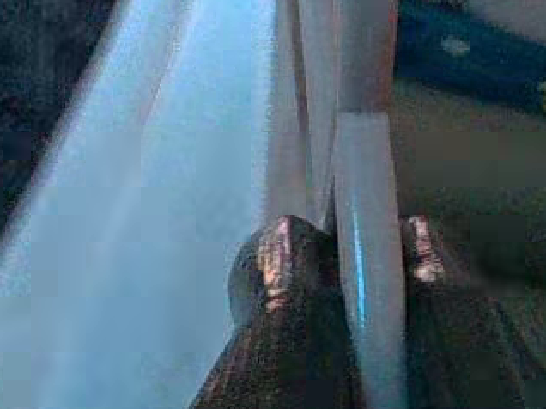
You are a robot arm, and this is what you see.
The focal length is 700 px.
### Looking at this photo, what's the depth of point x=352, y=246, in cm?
7.7 centimetres

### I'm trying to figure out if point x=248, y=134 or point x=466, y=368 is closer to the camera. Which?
Point x=466, y=368

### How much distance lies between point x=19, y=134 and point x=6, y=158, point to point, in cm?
2.9 centimetres

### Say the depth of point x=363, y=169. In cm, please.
8.1 centimetres

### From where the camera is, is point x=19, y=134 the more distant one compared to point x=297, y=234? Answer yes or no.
Yes

